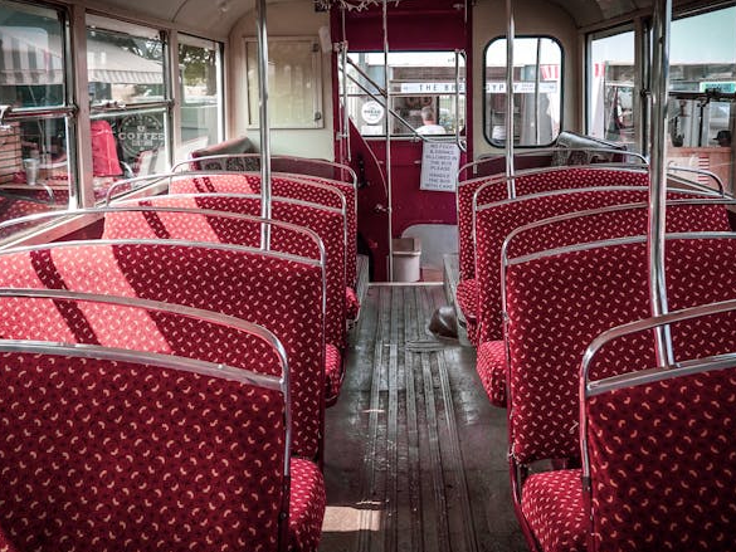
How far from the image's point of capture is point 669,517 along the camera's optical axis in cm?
135

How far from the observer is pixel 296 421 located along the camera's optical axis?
217cm

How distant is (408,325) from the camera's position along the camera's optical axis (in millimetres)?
5103

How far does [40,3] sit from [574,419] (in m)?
3.04

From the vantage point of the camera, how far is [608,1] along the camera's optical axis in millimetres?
6532

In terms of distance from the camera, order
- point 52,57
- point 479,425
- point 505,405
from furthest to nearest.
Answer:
1. point 52,57
2. point 479,425
3. point 505,405

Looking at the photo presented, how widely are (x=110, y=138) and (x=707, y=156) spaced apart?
2990mm

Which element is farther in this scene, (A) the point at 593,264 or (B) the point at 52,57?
(B) the point at 52,57

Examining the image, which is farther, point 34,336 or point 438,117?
point 438,117

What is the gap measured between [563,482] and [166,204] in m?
2.21

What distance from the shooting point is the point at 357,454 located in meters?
3.28

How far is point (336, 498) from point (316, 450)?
74 centimetres

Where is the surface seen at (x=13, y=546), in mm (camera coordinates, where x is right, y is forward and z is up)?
(-527, 1400, -402)

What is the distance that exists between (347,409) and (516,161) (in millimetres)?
3789

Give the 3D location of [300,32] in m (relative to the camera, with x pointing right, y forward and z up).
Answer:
(-0.56, 7.82, 2.03)

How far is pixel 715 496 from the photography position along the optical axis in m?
1.35

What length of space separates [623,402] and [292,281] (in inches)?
39.3

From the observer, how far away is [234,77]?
798 centimetres

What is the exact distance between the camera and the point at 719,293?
7.06ft

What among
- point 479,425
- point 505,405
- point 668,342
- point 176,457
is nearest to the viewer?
point 176,457

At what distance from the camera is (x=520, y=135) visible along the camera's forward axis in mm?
7565

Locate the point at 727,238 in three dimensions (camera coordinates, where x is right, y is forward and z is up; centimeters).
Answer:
(84, 218, 9)

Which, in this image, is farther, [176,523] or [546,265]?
[546,265]
